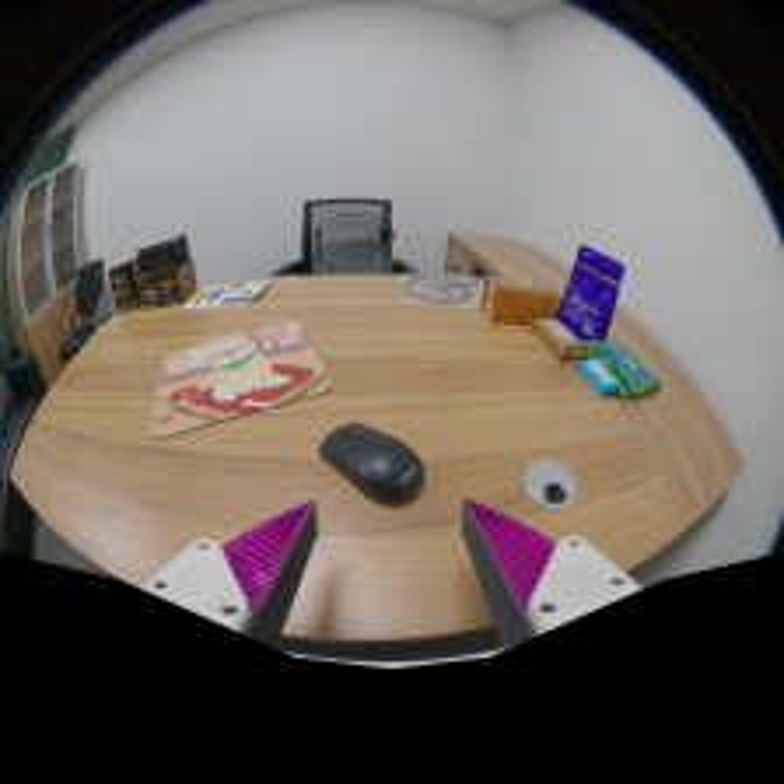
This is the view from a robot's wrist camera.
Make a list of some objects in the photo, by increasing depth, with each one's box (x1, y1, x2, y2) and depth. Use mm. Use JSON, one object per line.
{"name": "black computer mouse", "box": [318, 424, 424, 504], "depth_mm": 274}
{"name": "cartoon mouse pad", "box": [150, 322, 329, 438], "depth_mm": 412}
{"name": "green tissue pack", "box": [584, 340, 662, 399], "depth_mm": 417}
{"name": "blue small packet", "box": [578, 360, 620, 396], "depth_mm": 433}
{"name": "purple snack bag", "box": [556, 245, 623, 340], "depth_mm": 497}
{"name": "brown cardboard box", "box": [486, 280, 560, 326], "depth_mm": 548}
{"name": "brown cardboard box", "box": [140, 259, 196, 308], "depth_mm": 564}
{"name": "black office chair", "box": [273, 200, 416, 276], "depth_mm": 1204}

